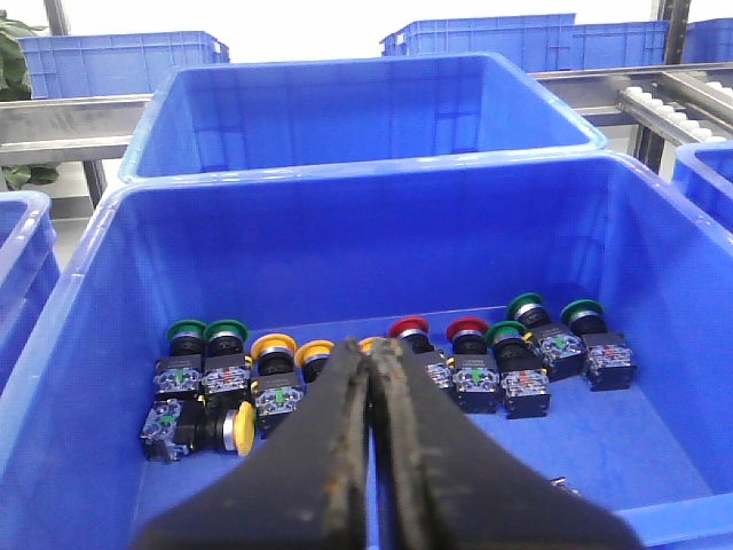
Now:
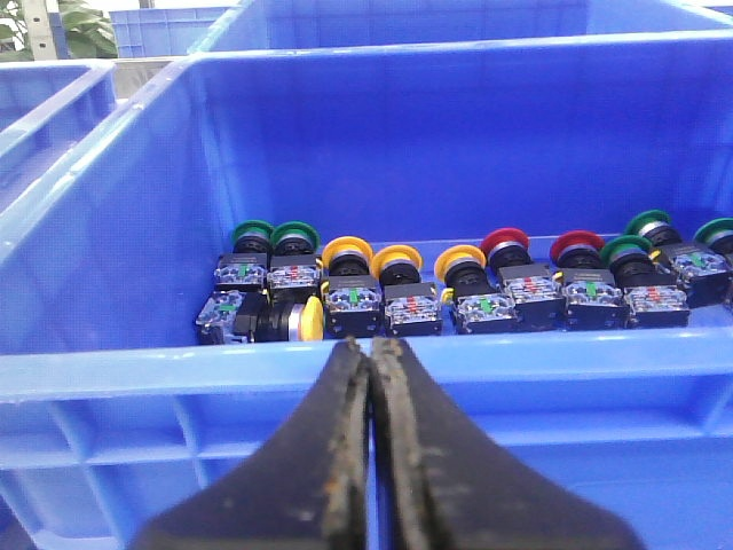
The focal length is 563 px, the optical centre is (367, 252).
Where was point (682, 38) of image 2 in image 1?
[543, 159]
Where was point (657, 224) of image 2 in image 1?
[532, 305]
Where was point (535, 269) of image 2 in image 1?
[432, 357]
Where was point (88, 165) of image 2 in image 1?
[45, 359]
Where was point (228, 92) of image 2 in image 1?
[157, 215]
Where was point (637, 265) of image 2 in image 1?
[513, 348]
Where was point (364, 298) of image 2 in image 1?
[289, 397]
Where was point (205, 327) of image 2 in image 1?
[149, 439]
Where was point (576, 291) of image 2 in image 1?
[464, 377]
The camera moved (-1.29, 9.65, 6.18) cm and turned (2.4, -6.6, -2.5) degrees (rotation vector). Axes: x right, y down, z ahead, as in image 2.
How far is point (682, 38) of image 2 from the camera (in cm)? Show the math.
Same point in image 1: (543, 159)
Lens distortion: small
Without the rotation = (543, 159) rotated by (-2.4, 6.6, 2.5) degrees = (619, 189)
Disparity in y = 189 − 38 = 151 px
Pixels from centre = 189 − 252 = -63 px
Depth = (focal length × move down − pixels from centre × move ahead) / disparity = (563 × 9.65 − (-63) × 6.18) / 151 = (5432.95 − (-389.34)) / 151 = 5822.29 / 151 = 38.6 cm
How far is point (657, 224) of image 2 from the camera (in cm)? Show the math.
Same point in image 1: (532, 305)
Lens distortion: small
Without the rotation = (532, 305) rotated by (-2.4, 6.6, 2.5) degrees = (603, 341)
Disparity in y = 341 − 224 = 117 px
Pixels from centre = 341 − 252 = 89 px
Depth = (focal length × move down − pixels from centre × move ahead) / disparity = (563 × 9.65 − 89 × 6.18) / 117 = (5432.95 − 550.02) / 117 = 4882.93 / 117 = 41.7 cm
